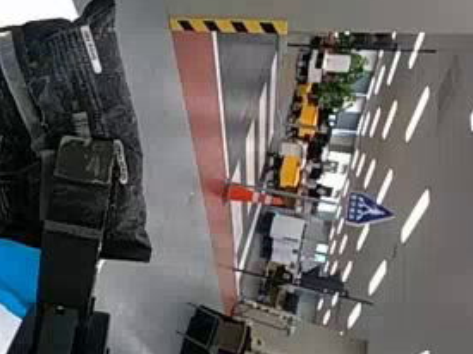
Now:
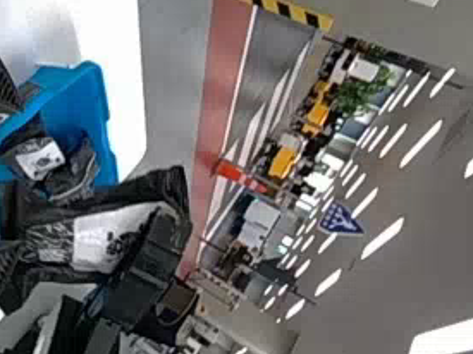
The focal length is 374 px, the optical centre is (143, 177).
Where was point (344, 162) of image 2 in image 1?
[351, 154]
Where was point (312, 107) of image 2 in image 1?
[300, 111]
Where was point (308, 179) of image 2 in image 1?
[322, 181]
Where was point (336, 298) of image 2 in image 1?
[391, 291]
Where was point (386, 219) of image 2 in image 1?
[411, 197]
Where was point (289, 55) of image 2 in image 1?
[262, 69]
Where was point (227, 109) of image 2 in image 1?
[219, 134]
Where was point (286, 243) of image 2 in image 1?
[322, 250]
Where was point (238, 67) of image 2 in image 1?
[216, 94]
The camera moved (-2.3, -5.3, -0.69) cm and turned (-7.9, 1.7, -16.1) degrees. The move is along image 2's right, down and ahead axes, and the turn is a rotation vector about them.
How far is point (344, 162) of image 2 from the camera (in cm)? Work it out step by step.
Match in image 1: (351, 154)
Lens distortion: small
Corrected for the turn = (351, 154) rotated by (7.9, -1.7, 16.1) degrees = (344, 160)
Disparity in y = 160 - 162 = -2 px, too small to triangulate
Depth ≈ 899.9 cm
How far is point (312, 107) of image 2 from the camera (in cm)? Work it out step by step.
Match in image 1: (300, 111)
Lens distortion: small
Corrected for the turn = (300, 111) rotated by (7.9, -1.7, 16.1) degrees = (311, 104)
Disparity in y = 104 - 107 = -3 px, too small to triangulate
Depth ≈ 906.1 cm
